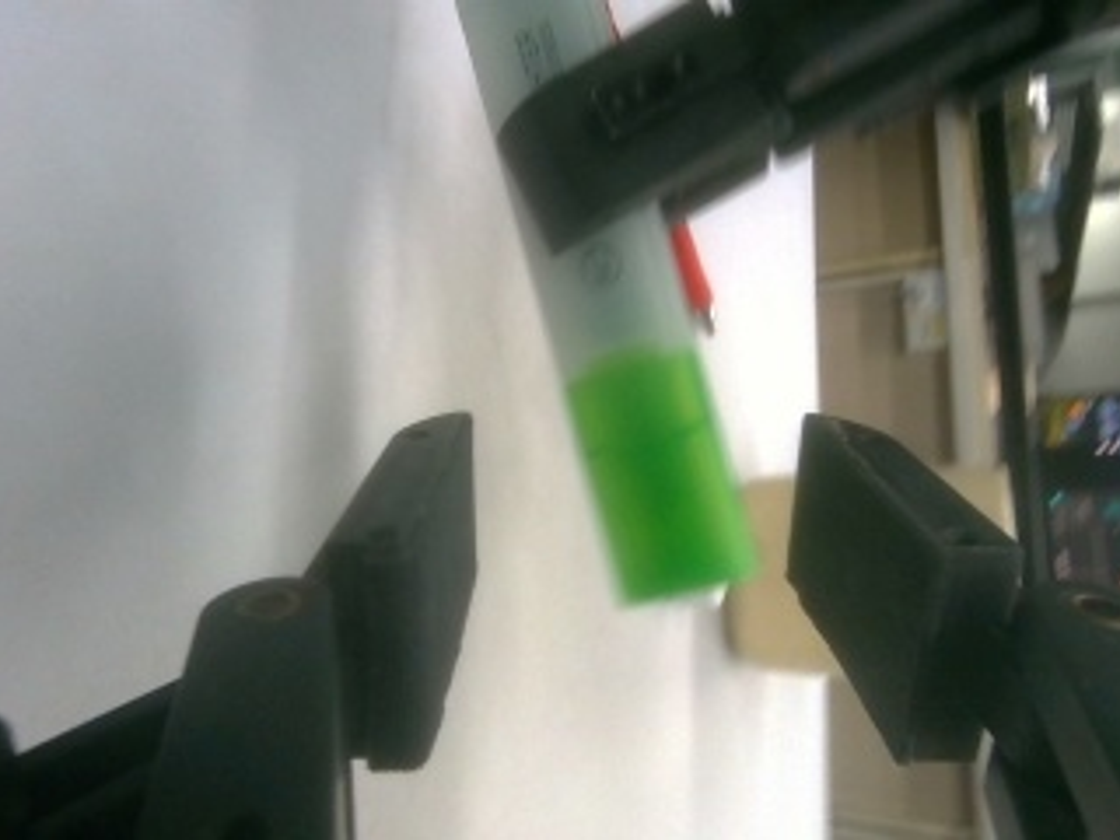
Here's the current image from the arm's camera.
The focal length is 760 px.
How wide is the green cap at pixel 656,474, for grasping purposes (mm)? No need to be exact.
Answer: 22
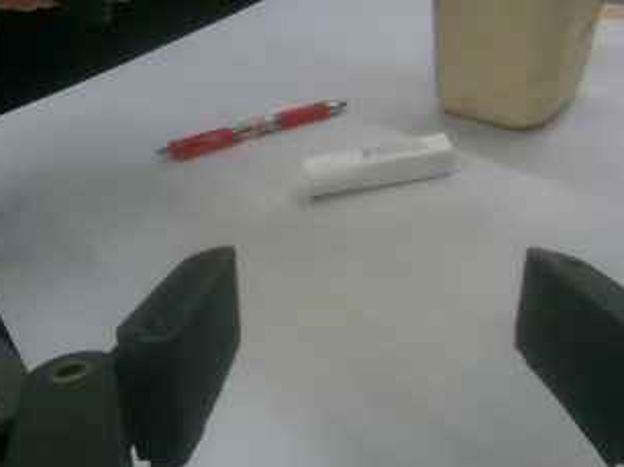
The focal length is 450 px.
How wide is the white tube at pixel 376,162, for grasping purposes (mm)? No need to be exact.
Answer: 23
